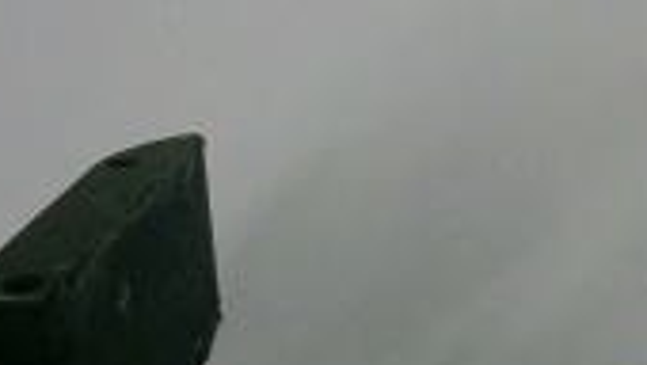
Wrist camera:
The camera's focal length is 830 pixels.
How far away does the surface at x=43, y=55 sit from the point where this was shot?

around 18.9 centimetres

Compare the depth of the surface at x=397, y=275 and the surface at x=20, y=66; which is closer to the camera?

the surface at x=397, y=275

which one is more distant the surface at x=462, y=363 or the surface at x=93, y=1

the surface at x=93, y=1

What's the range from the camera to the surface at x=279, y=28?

around 18.3 centimetres

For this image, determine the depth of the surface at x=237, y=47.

around 18.3 centimetres

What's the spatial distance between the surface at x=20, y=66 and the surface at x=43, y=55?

around 0.5 centimetres

